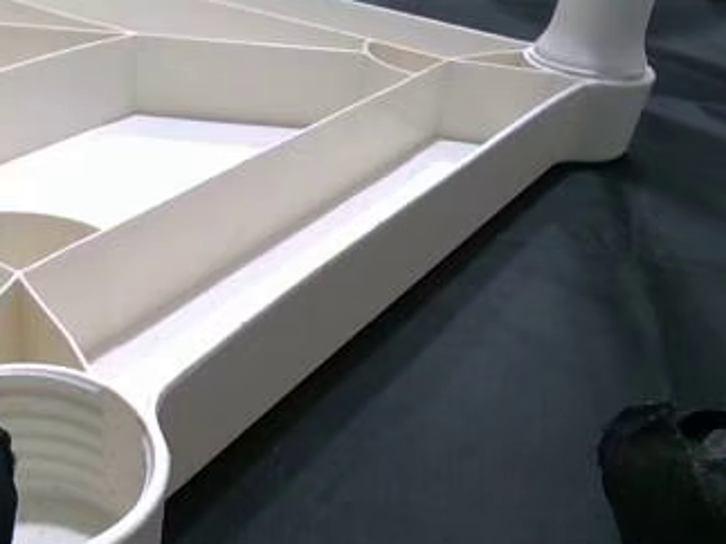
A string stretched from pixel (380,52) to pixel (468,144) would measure six centimetres.
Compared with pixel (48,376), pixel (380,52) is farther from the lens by twenty-five centimetres.
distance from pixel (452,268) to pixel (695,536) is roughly twenty-three centimetres
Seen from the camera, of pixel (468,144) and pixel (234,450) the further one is pixel (468,144).
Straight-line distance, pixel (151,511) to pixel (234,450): seven centimetres.
